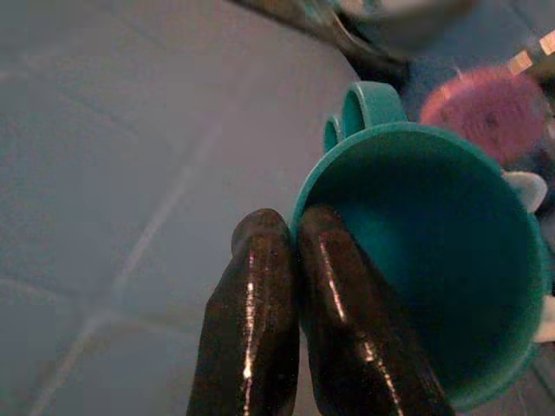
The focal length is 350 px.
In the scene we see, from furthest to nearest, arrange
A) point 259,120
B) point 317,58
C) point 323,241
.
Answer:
point 317,58
point 259,120
point 323,241

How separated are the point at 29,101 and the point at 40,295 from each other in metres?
0.10

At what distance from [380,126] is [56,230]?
145 mm

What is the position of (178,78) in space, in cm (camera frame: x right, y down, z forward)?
(-7.3, -9.1, 25.9)

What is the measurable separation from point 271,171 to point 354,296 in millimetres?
219

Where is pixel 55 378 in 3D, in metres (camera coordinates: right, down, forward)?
(-0.084, 0.067, 0.133)

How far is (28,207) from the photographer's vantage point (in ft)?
0.51

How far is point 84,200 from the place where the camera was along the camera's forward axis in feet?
0.56

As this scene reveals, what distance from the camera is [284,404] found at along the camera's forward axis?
0.06 m

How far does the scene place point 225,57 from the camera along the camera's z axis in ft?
1.03

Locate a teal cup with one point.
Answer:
[434,259]

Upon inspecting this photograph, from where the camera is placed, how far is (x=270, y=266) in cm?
6.8

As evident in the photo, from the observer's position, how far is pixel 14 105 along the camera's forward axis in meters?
0.17

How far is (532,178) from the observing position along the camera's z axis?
98mm

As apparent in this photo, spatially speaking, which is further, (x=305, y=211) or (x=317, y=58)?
(x=317, y=58)

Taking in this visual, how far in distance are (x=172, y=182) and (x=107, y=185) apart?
3.7cm

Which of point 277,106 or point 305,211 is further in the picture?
point 277,106

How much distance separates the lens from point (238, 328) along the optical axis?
0.194ft
